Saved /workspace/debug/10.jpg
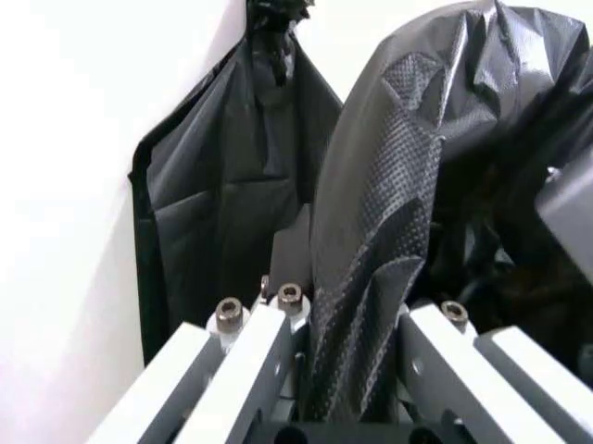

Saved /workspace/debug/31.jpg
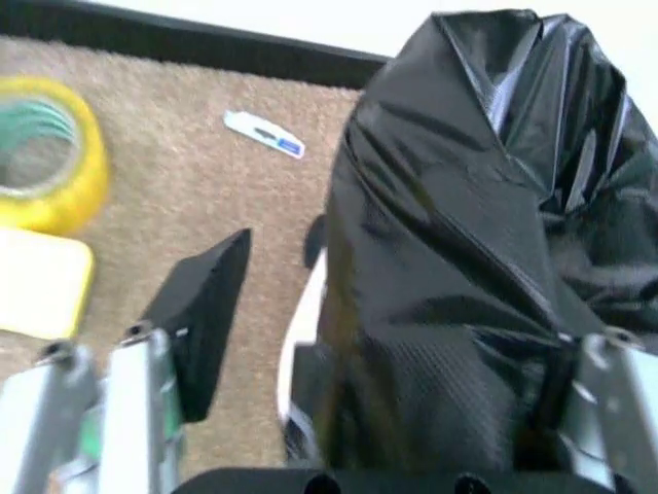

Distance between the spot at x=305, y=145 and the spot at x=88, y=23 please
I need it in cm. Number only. 27.5
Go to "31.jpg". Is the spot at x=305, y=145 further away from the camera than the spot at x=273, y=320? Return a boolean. true
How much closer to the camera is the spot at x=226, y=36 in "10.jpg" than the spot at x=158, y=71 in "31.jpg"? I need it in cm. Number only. 11.3
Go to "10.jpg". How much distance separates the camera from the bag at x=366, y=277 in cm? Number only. 9.0
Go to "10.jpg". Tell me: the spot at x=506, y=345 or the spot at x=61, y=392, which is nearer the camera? spot at x=506, y=345
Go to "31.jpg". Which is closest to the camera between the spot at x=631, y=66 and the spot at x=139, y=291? spot at x=139, y=291
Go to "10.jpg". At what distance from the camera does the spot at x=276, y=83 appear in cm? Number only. 31.8
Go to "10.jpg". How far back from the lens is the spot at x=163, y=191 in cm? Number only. 24.9
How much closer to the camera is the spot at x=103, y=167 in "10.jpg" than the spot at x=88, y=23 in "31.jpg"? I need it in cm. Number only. 11.1
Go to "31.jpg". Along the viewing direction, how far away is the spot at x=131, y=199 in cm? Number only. 37.6
